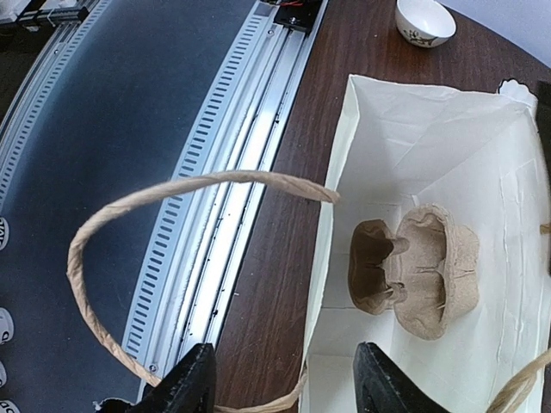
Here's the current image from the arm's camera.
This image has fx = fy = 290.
- camera range to pixel (283,232) (m): 0.377
- pixel (164,323) range from camera (m): 0.346
- pixel (404,202) camera range (m): 0.337
- lens-to-pixel (83,63) distance (m): 0.425
